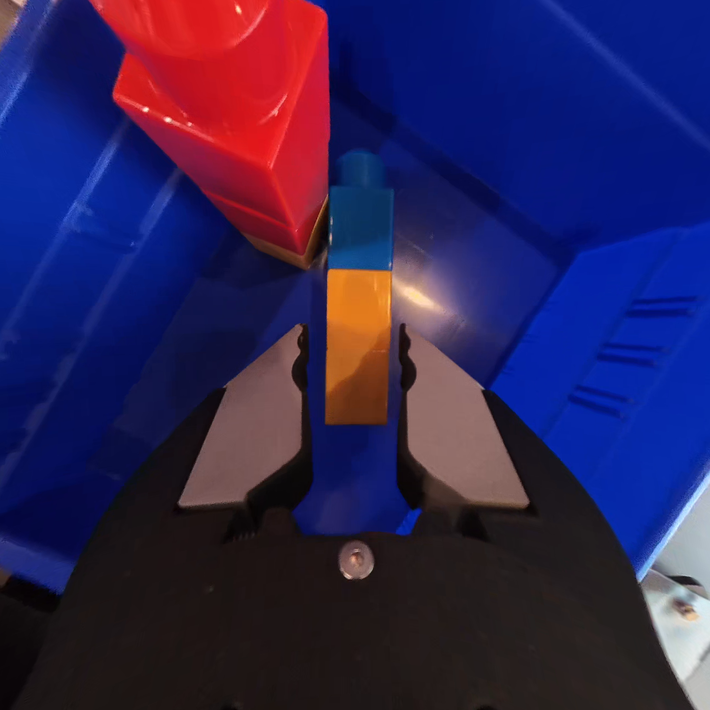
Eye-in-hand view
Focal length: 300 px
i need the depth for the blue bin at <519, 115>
About 13.2 cm
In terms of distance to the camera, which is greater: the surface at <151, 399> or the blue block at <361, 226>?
The surface at <151, 399>
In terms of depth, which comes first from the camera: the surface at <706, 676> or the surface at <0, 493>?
The surface at <0, 493>
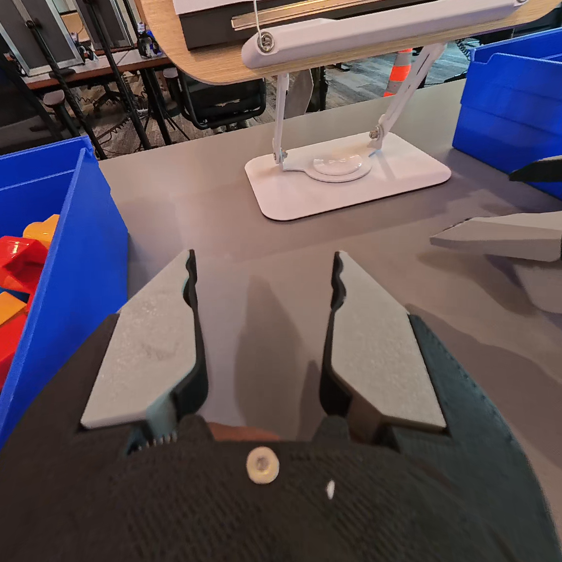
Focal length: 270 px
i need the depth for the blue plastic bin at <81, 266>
About 15.6 cm
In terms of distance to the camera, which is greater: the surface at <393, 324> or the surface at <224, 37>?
The surface at <224, 37>
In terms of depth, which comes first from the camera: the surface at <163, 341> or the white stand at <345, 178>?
The surface at <163, 341>
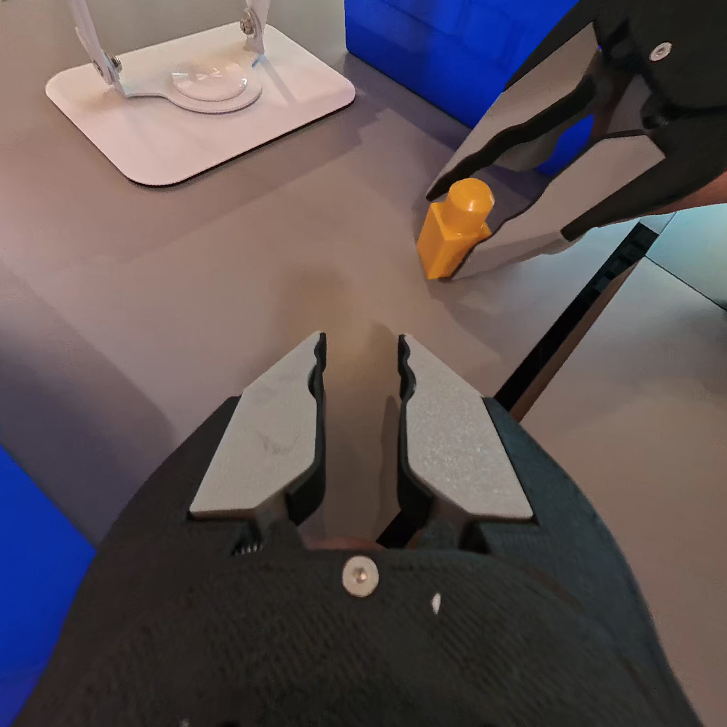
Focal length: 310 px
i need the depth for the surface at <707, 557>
About 16.5 cm
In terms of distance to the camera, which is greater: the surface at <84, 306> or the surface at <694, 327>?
The surface at <694, 327>
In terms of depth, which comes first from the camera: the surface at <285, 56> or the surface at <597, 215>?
The surface at <597, 215>
